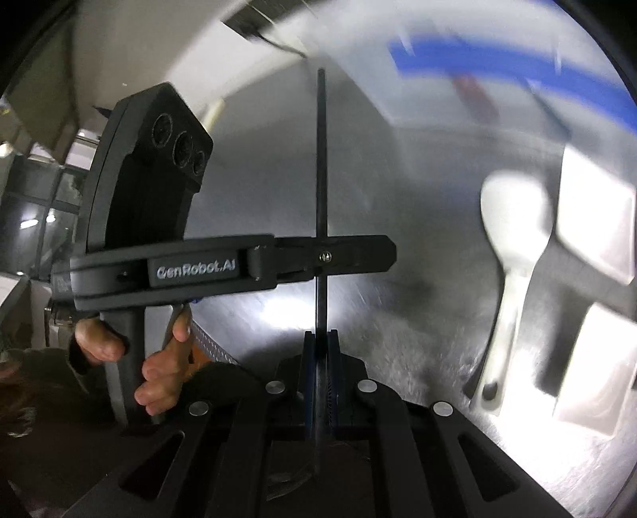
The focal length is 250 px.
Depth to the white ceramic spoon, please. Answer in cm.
17.4 cm.
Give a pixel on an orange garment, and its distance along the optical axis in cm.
I can't spot any orange garment.
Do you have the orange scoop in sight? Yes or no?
No.
